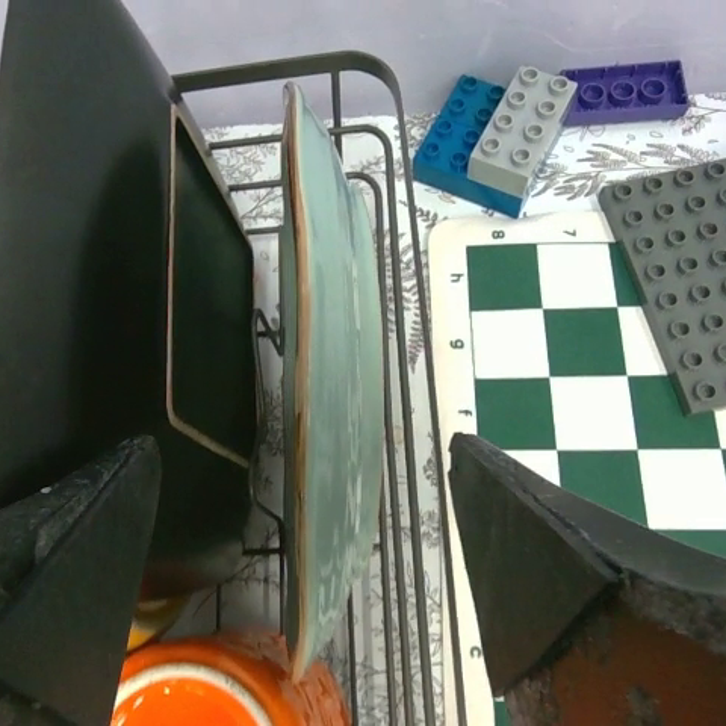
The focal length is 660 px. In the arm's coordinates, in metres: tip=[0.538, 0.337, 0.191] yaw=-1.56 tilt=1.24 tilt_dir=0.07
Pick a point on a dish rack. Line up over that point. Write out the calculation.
Dish rack: pixel (404, 684)
Spot straight below the gripper: (302, 450)
Error right in the image ~ 0.015 m
Error up in the image ~ -0.064 m
Image right, in the arm's axes = (cos(yaw), sin(yaw)) = (cos(-1.56), sin(-1.56)) = (0.011, -1.000)
Image up, in the arm's axes = (-sin(yaw), cos(yaw)) = (1.000, 0.011)
Move = error right * image right + error up * image up = 0.015 * (0.011, -1.000) + (-0.064) * (1.000, 0.011) = (-0.064, -0.016) m
Goal = tip + move = (0.538, 0.337) + (-0.064, -0.016) = (0.474, 0.321) m
Distance to move = sqrt((-0.064)**2 + (-0.016)**2) = 0.066 m
Already lined up (within 0.02 m)? 0.066 >= 0.02, so no
